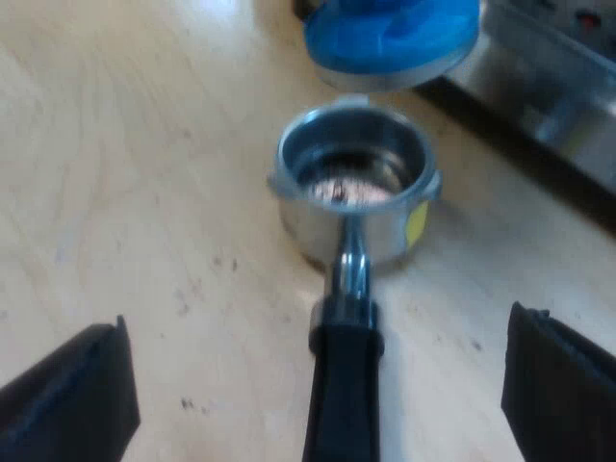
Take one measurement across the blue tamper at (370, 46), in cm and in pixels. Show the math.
True size ≈ 4.9 cm
Edges: (306, 46), (474, 46)
Size in pixels = 474 − 306 = 168 px
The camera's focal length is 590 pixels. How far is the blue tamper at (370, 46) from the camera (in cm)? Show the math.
Depth = focal length × true size / size in pixels = 590 × 4.9 / 168 = 17.2 cm
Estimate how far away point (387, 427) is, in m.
0.198
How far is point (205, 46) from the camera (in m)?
0.316
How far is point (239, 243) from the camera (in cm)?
24.1
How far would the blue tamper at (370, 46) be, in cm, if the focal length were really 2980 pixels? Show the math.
Depth = focal length × true size / size in pixels = 2980 × 4.9 / 168 = 86.9 cm
